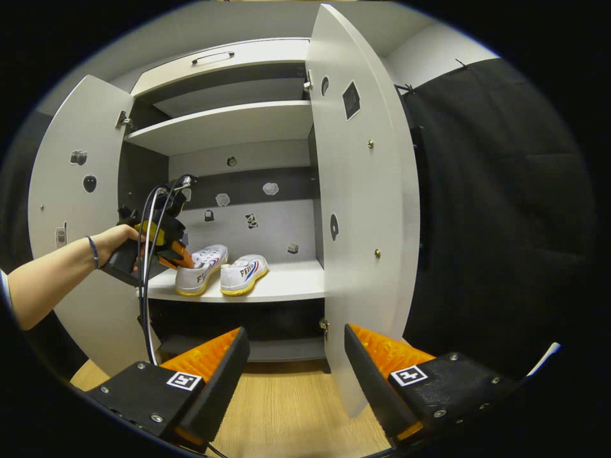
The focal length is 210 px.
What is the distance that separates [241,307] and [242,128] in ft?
2.251

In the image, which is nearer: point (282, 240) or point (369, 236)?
point (369, 236)

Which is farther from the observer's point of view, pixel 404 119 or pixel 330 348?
pixel 330 348

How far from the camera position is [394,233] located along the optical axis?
129 millimetres

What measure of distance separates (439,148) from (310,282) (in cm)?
86.7

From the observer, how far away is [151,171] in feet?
1.562

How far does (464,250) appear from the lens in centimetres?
66.1

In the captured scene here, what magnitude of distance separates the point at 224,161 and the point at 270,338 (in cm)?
65.7

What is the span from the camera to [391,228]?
13.3 cm

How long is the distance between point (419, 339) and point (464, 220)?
28.23 inches

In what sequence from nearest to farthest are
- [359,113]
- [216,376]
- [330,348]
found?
1. [216,376]
2. [359,113]
3. [330,348]

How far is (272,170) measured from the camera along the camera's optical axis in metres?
0.646

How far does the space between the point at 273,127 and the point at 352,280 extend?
1.655 ft

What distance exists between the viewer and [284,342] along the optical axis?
0.481 m

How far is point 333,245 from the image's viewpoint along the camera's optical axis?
0.999ft

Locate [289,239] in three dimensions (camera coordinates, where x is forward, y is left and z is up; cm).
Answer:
(68.1, 5.2, -4.0)

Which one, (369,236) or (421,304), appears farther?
(421,304)

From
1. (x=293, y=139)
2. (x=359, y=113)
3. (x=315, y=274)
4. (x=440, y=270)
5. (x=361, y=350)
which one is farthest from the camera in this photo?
(x=440, y=270)

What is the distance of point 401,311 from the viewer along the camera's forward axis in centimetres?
12.6

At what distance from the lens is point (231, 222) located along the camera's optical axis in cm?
64.9

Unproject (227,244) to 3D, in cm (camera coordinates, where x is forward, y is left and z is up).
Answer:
(65.6, 26.6, -6.0)

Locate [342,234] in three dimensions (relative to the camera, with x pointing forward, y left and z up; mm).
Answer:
(254, -47, -8)

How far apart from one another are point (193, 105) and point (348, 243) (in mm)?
709
